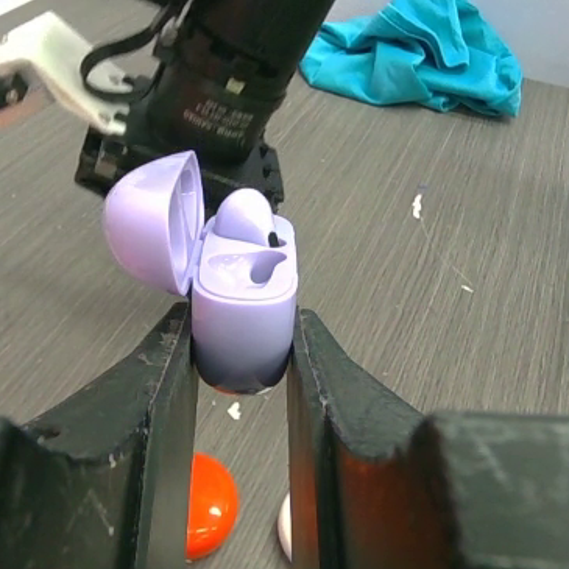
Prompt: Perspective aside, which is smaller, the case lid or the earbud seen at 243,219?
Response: earbud

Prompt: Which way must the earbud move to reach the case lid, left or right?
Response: left

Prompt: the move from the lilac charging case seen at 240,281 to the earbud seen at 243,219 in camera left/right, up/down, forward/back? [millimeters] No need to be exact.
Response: right 1, up 13 and forward 18

